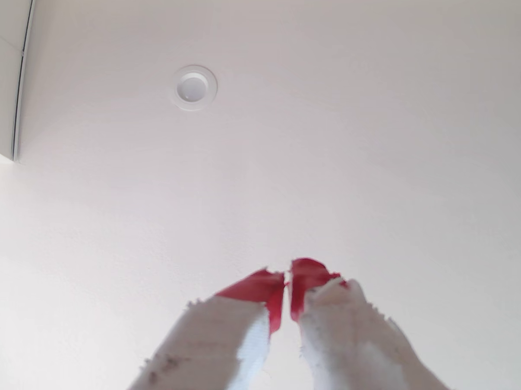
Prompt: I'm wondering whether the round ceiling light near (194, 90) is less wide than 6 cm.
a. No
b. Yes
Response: b

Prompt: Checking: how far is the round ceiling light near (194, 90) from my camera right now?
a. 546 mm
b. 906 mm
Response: a

